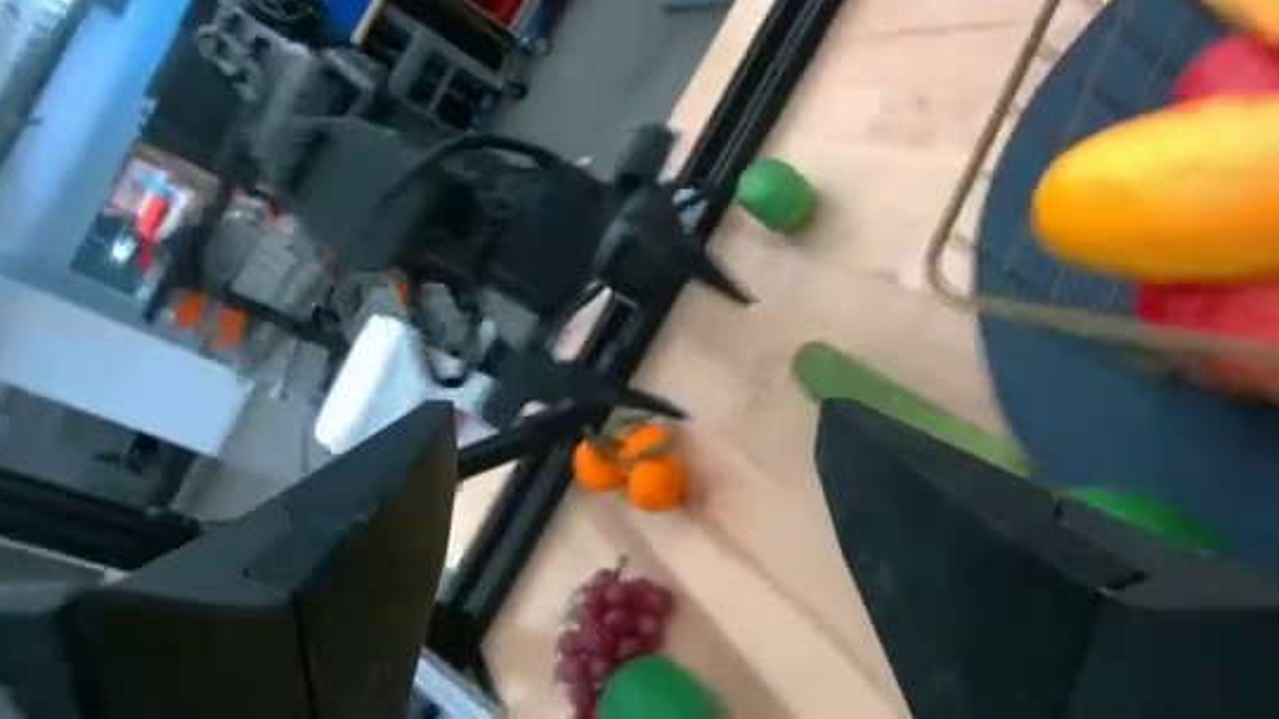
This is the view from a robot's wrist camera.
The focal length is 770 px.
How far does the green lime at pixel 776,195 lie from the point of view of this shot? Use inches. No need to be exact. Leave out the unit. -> 21
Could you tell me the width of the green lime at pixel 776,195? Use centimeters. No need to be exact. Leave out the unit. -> 6
